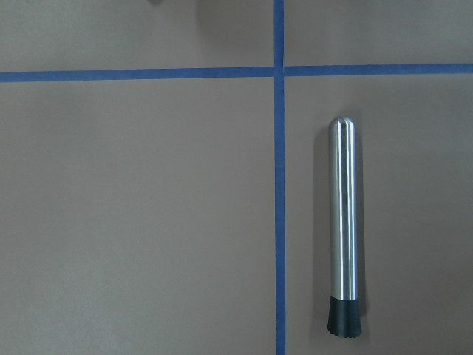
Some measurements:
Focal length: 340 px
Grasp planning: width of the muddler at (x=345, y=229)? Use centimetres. Roughly 2.5 centimetres
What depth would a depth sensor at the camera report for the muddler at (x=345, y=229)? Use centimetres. Roughly 32.5 centimetres
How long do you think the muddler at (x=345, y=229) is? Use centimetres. Roughly 20.8 centimetres
